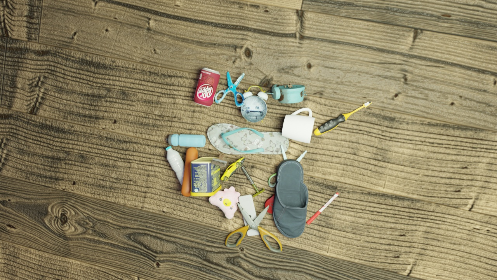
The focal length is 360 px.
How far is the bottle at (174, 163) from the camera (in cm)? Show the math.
Opposite edges: (165, 148), (182, 180)
Real span across the view: about 12.0 cm
Apparent span = sqrt((182 - 165)^2 + (180 - 148)^2) = 36 px
Depth = focal length * real span / apparent span = 360 * 12.0 / 36 = 120.0 cm
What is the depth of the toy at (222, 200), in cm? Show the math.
Opposite edges: (209, 196), (232, 217)
Real span across the view: about 10.2 cm
Apparent span = sqrt((232 - 209)^2 + (217 - 196)^2) = 31 px
Depth = focal length * real span / apparent span = 360 * 10.2 / 31 = 118.5 cm
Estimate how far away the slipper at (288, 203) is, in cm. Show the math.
Opposite edges: (295, 160), (288, 237)
Real span across the view: about 24.2 cm
Apparent span = sqrt((295 - 288)^2 + (237 - 160)^2) = 77 px
Depth = focal length * real span / apparent span = 360 * 24.2 / 77 = 113.1 cm
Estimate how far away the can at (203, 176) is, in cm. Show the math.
Opposite edges: (205, 156), (205, 196)
Real span across the view: about 12.5 cm
Apparent span = 196 - 156 = 40 px
Depth = focal length * real span / apparent span = 360 * 12.5 / 40 = 112.5 cm
